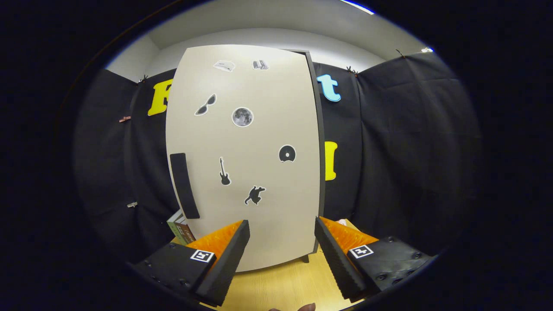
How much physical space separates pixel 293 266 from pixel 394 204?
906 mm

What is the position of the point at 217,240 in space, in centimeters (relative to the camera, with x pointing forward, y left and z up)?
(9.3, 5.3, -7.7)

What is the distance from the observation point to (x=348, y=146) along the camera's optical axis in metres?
1.17

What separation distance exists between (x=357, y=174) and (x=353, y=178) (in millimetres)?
67

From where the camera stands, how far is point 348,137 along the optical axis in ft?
3.81

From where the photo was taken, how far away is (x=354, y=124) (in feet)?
3.83

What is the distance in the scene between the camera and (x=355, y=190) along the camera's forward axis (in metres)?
1.22

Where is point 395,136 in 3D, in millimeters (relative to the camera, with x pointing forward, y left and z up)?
(815, -885, 221)

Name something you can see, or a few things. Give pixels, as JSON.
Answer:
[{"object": "shut cabinet door", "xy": [242, 143]}]

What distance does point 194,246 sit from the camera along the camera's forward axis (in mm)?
75

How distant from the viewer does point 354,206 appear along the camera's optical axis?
1.24 m

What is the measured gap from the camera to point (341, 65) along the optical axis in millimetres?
1151

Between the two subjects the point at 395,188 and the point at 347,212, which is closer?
the point at 395,188

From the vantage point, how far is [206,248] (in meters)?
0.08

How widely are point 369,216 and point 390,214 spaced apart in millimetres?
267

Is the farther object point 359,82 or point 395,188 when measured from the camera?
point 359,82

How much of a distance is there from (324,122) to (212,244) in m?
1.20
